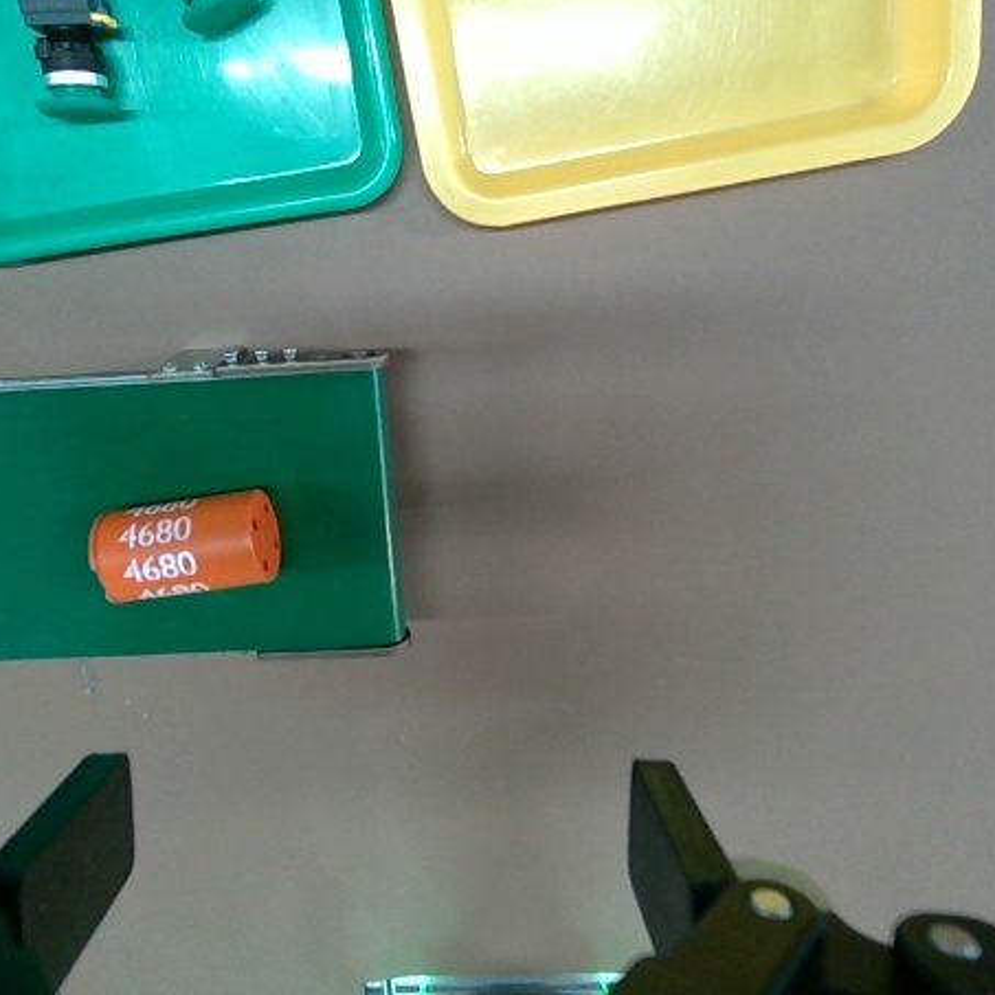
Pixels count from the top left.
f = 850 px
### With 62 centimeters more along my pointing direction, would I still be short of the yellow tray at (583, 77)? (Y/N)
N

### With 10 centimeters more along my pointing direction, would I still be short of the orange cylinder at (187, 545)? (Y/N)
Y

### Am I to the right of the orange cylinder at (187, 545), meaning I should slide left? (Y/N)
Y

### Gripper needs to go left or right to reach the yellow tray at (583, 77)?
right

